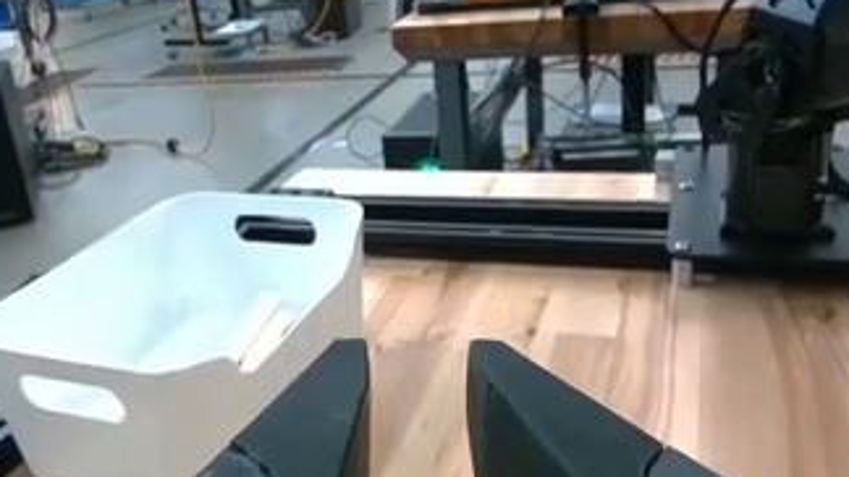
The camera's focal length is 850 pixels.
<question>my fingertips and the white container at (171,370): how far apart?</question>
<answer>approx. 10.0in</answer>
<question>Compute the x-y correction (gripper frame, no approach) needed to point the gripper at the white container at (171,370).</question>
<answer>left by 3.3in, down by 4.6in</answer>
